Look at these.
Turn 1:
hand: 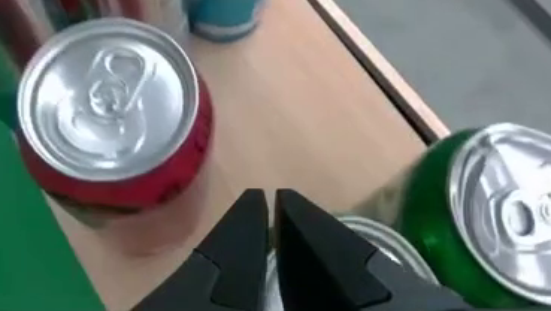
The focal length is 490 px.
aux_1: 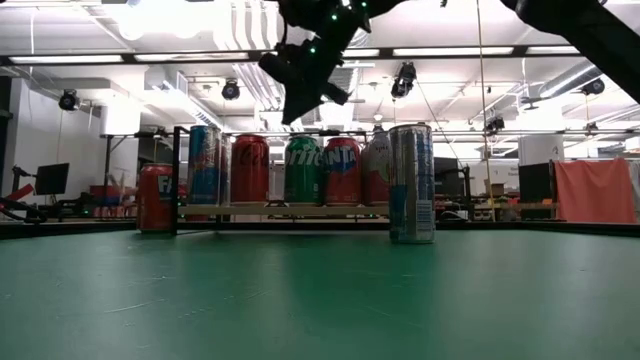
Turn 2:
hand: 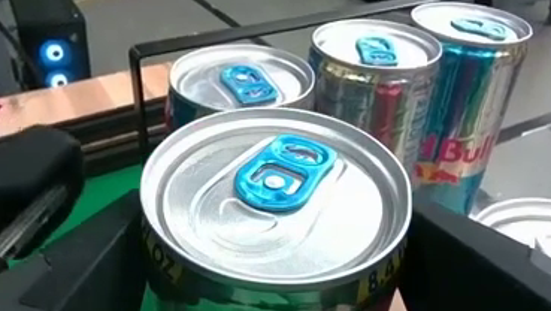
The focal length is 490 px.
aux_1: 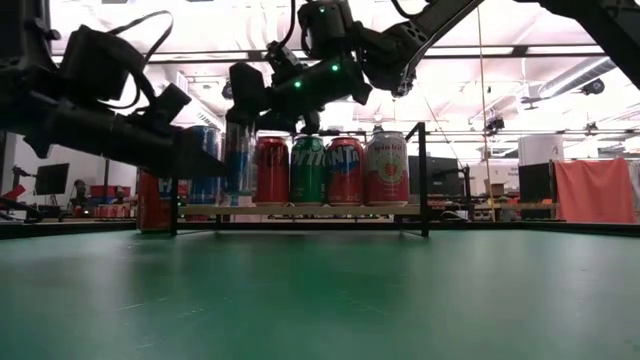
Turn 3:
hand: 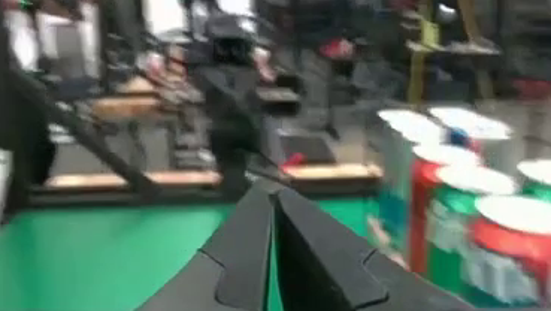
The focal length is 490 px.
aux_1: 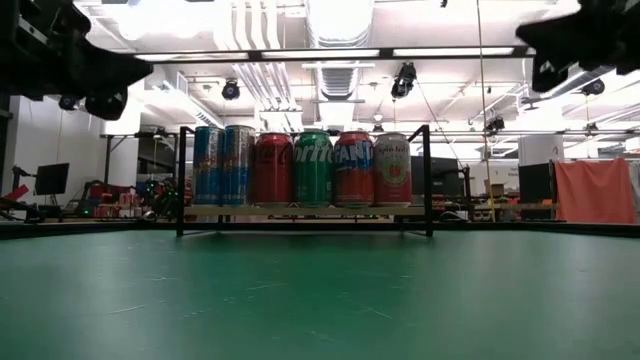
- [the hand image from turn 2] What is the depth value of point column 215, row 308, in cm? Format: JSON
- {"result_cm": 7.9}
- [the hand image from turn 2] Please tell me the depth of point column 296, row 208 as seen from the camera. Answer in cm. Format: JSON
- {"result_cm": 9.0}
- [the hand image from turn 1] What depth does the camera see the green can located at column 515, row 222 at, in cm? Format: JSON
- {"result_cm": 15.0}
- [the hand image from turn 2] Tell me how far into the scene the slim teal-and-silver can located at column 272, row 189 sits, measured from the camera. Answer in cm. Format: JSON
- {"result_cm": 9.2}
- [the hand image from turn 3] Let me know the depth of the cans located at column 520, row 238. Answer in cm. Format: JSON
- {"result_cm": 31.6}
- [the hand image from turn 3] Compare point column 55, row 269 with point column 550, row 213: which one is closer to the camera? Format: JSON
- {"result": "point column 550, row 213"}
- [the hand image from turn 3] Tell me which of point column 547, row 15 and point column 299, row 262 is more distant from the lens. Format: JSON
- {"result": "point column 547, row 15"}
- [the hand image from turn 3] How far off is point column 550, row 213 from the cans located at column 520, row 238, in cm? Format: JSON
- {"result_cm": 3.9}
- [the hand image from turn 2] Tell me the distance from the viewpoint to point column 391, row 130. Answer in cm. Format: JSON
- {"result_cm": 19.2}
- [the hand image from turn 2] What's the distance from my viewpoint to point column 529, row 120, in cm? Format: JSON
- {"result_cm": 211.1}
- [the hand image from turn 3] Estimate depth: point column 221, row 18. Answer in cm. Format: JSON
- {"result_cm": 63.3}
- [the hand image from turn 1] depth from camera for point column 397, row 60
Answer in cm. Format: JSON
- {"result_cm": 131.9}
